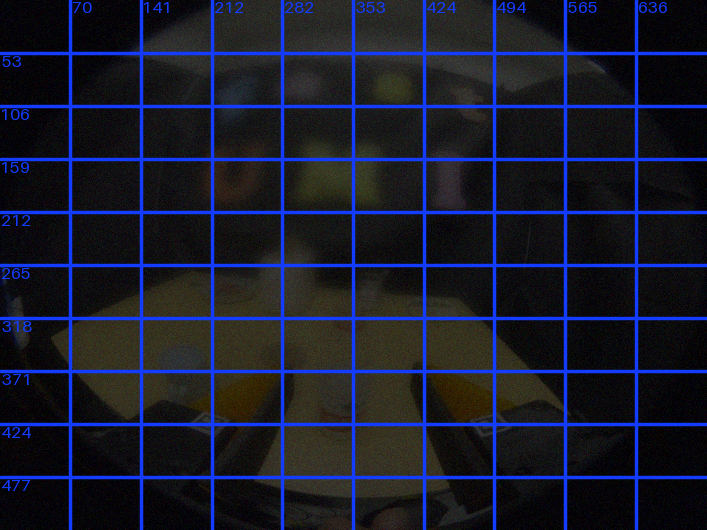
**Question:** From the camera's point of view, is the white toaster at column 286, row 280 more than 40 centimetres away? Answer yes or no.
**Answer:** yes

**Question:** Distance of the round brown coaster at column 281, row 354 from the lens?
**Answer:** 43.7 centimetres

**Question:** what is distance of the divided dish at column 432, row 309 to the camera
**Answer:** 65.4 centimetres

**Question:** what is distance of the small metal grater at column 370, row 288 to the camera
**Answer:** 71.2 centimetres

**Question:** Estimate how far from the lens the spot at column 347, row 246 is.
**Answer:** 93.5 centimetres

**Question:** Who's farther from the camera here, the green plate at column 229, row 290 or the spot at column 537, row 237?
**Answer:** the spot at column 537, row 237

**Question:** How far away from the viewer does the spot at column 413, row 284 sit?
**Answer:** 95.8 centimetres

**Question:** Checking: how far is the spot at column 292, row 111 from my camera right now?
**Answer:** 88.7 centimetres

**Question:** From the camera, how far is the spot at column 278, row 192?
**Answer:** 93.5 centimetres

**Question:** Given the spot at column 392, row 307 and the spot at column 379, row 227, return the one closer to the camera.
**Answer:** the spot at column 392, row 307

